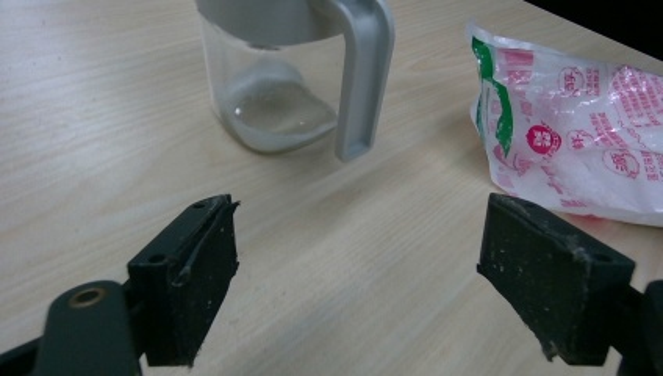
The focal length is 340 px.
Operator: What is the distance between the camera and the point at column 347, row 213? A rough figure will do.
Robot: I'd say 178 mm.
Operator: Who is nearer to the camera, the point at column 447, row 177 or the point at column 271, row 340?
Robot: The point at column 271, row 340, by the look of it.
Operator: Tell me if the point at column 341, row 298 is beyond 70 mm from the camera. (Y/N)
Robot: Y
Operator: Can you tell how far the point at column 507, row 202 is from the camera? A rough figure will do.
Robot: 87 mm from the camera.
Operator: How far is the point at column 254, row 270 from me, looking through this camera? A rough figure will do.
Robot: The point at column 254, row 270 sits about 151 mm away.
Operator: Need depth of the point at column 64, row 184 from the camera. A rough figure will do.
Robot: The depth is 167 mm.
